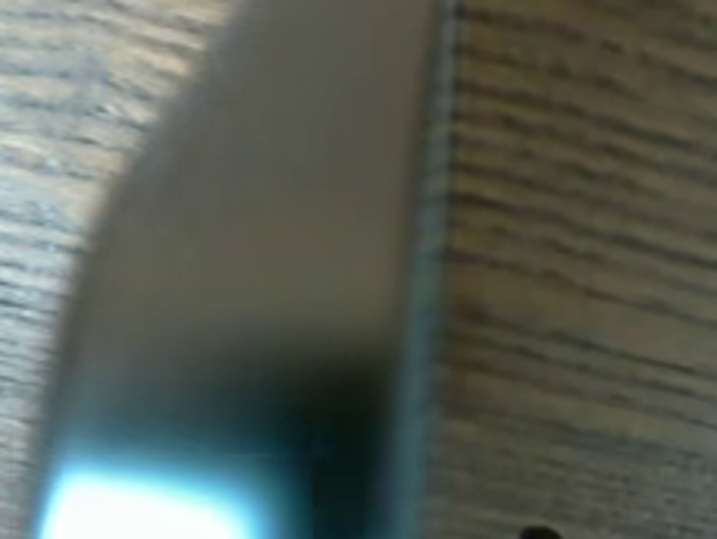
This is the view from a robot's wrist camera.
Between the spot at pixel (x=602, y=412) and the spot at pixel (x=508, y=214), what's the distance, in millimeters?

My estimate is 25 mm.

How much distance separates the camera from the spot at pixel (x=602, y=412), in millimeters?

Its depth is about 104 mm.

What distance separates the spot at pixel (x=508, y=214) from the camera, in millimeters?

Close to 94 mm.

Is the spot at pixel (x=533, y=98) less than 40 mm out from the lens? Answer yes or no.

no

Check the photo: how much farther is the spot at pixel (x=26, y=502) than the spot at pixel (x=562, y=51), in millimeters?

Depth difference is 37 mm.

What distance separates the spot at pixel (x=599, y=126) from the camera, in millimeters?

Somewhere near 88 mm.

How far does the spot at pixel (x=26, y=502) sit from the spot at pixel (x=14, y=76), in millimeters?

Roughly 54 mm.

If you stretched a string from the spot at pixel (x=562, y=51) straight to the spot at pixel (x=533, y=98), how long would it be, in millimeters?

Looks like 5 mm.

